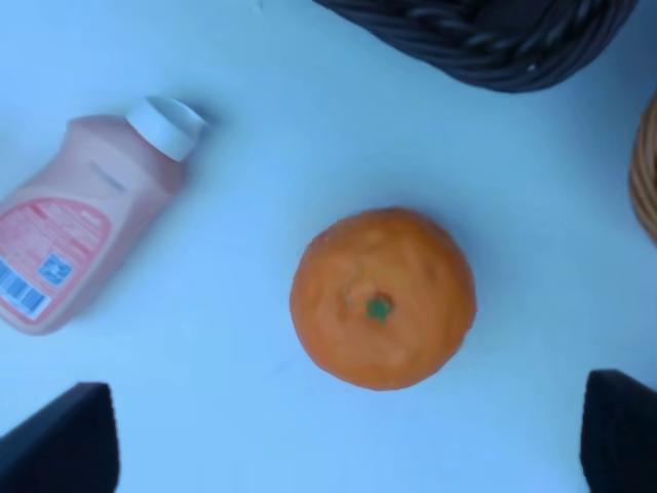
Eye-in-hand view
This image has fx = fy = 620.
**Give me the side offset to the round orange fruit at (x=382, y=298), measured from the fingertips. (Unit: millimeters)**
right: 15mm

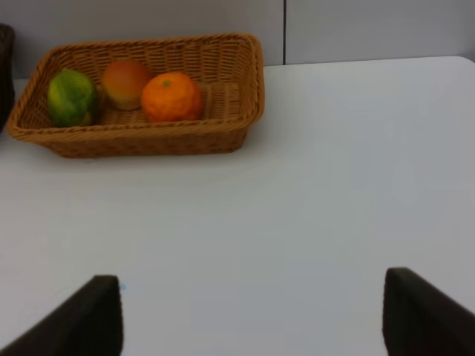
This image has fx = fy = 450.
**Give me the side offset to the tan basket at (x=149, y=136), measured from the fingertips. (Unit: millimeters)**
left: 100mm

